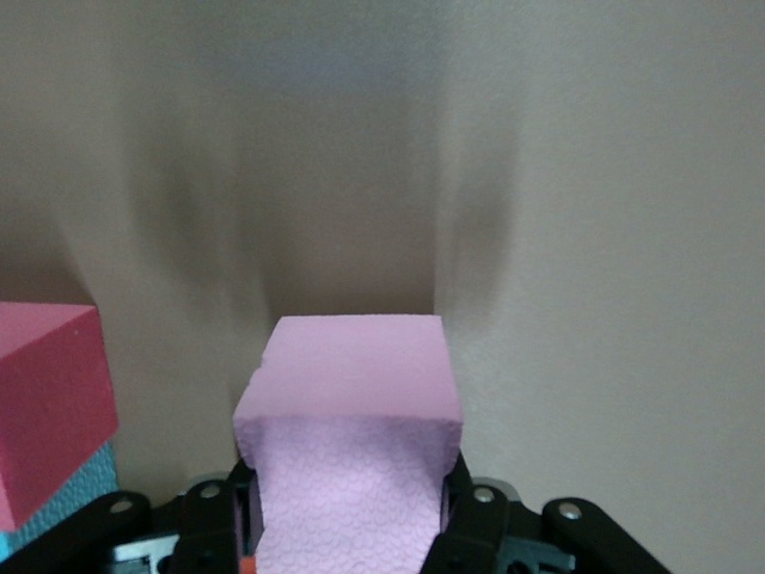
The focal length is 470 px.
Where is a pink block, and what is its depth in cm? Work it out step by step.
Location: (56, 397)
Edges: (58, 305), (58, 489)
Apparent size = 489 - 305 = 184 px
Physical size ≈ 7.1 cm
Depth = focal length × physical size / apparent size = 470 × 7.1 / 184 = 18.1 cm
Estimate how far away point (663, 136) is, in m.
0.17
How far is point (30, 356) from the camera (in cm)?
16.2
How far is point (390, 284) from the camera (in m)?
0.18
